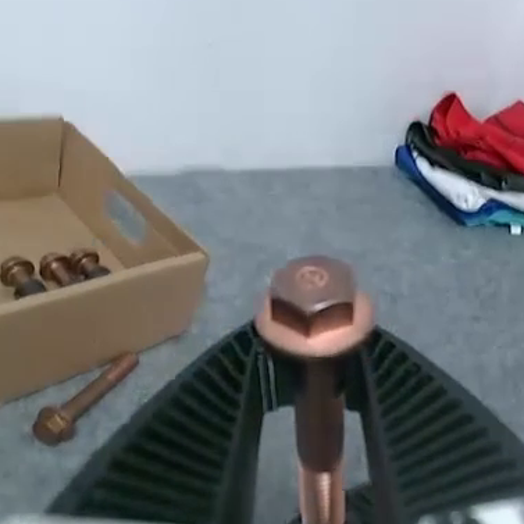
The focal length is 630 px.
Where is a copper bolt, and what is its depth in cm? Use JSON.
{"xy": [54, 424], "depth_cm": 31.3}
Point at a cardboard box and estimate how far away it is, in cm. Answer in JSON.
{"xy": [24, 188], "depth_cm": 47.3}
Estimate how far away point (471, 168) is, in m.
0.704
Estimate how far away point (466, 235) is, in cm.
68.1
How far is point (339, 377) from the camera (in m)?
0.123
